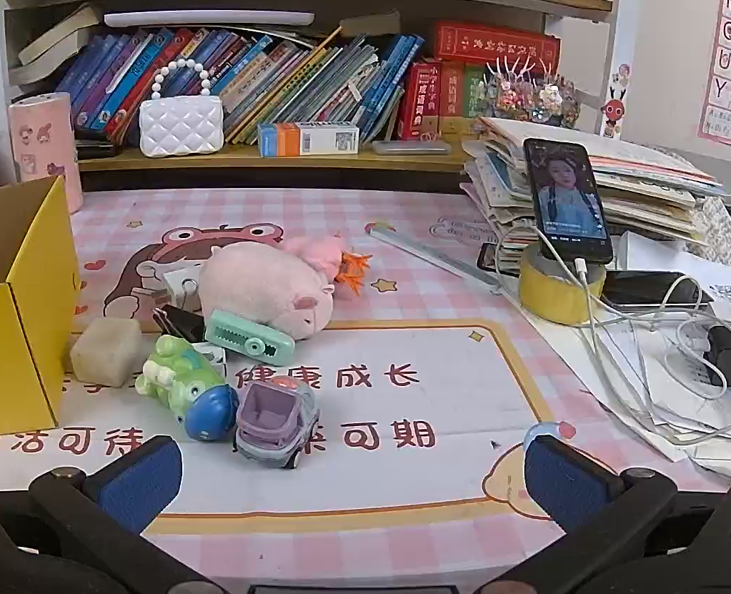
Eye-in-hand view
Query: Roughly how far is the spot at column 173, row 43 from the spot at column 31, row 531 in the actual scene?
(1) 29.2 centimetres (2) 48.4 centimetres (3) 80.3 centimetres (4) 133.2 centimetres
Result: 3
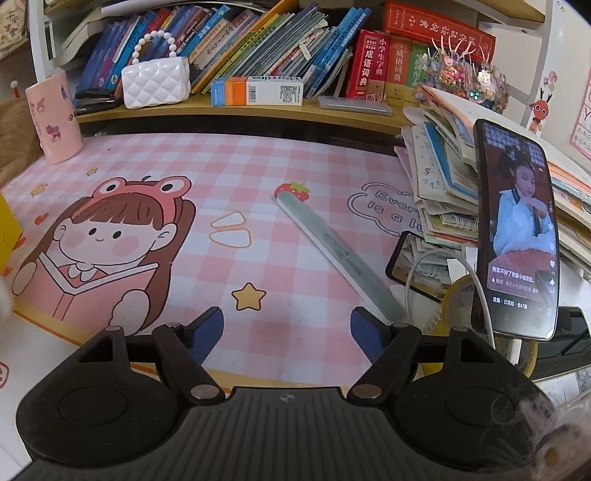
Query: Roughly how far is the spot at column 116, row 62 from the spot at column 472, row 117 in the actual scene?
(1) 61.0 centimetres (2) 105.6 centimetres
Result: 1
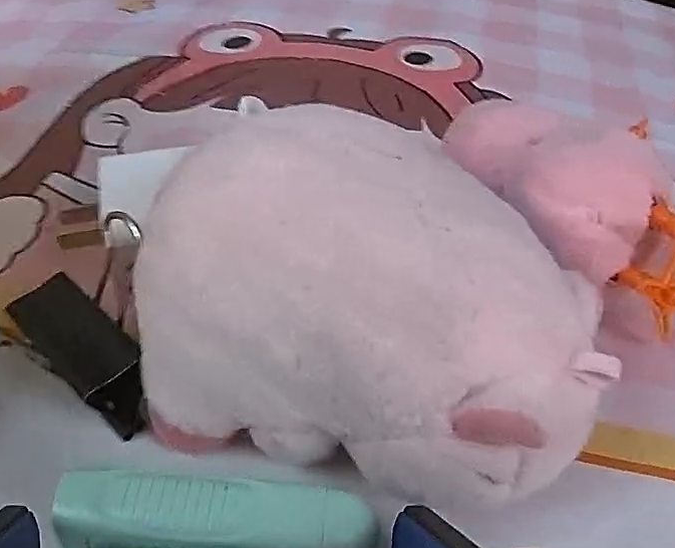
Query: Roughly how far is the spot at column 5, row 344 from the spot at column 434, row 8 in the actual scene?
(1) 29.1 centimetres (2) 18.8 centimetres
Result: 1
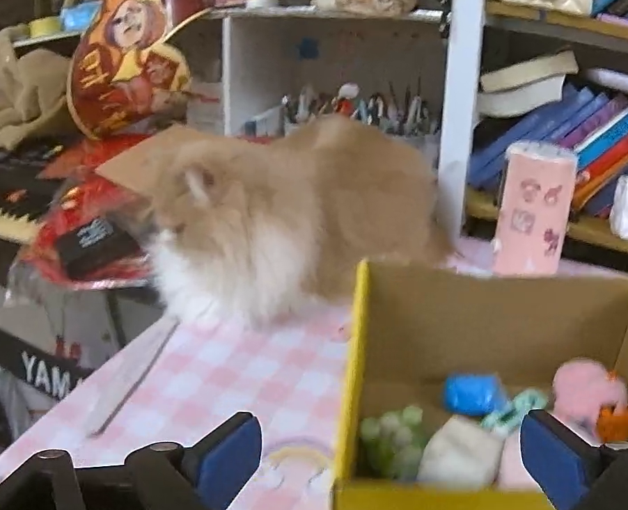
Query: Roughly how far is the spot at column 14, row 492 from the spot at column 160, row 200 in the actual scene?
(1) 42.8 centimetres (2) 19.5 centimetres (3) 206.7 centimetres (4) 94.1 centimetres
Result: 1
